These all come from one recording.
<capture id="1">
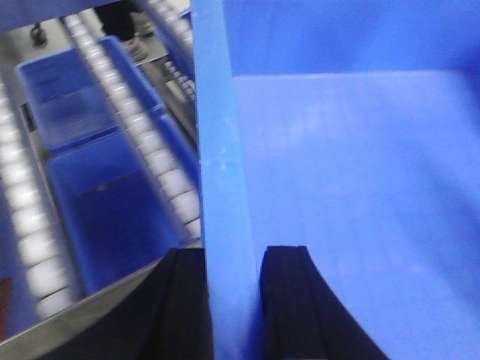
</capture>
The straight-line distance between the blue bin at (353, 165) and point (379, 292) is 3.9 in.
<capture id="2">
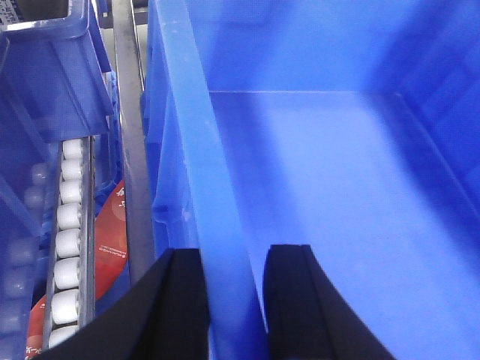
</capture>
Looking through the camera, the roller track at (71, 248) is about 16.3 in away.
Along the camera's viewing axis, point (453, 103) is 14.6 in out.
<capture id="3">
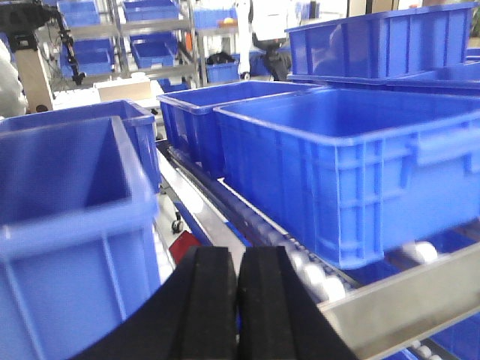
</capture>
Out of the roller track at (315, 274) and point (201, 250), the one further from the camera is the roller track at (315, 274).
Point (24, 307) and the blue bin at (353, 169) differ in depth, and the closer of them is point (24, 307).
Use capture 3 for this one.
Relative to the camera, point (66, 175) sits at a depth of 26.3 in.
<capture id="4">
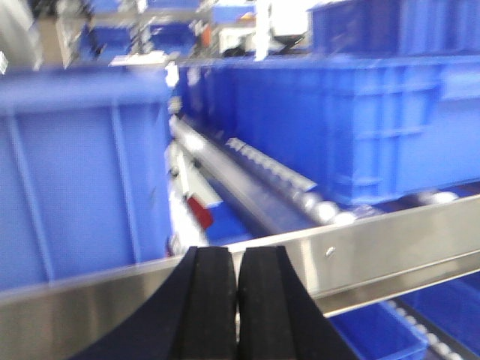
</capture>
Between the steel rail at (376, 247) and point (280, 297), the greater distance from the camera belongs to the steel rail at (376, 247).
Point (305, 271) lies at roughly 14.6 in from the camera.
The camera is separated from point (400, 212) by 15.2 in.
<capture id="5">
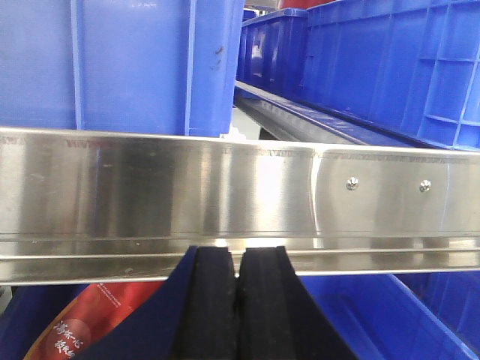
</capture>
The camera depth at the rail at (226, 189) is 9.3 in.
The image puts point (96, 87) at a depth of 9.4 in.
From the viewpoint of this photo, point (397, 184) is 10.5 in away.
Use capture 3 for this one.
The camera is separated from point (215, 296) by 3.6 in.
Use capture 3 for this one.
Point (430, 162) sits 17.1 in from the camera.
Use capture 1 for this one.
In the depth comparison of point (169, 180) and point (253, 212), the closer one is point (253, 212).
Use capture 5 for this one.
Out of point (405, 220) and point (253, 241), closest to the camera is point (253, 241).
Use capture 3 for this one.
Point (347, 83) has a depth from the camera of 40.6 in.
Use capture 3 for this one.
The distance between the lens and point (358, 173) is 16.5 in.
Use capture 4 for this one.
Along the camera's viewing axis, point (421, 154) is 17.4 in out.
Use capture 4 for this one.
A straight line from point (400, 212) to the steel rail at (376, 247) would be 1.7 in long.
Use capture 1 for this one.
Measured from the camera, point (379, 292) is 10.5 in away.
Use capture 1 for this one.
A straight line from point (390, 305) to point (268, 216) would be 4.2 in long.
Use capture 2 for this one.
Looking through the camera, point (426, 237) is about 13.1 in away.
